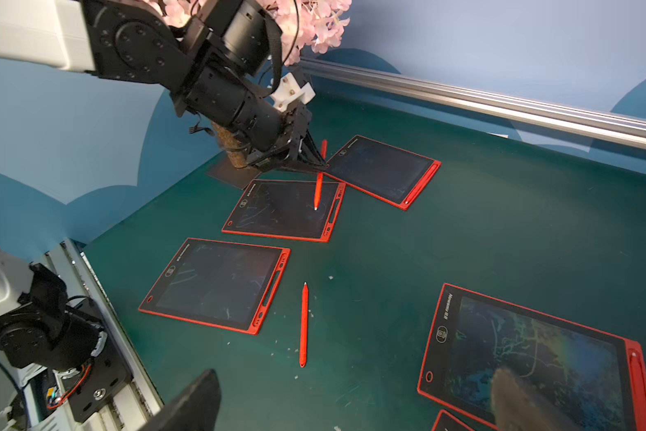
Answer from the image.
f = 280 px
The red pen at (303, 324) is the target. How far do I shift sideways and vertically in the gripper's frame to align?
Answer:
left: 2.7 in; down: 8.1 in
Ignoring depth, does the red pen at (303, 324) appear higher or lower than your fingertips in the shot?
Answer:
higher
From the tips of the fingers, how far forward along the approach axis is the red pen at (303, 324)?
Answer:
9.4 in
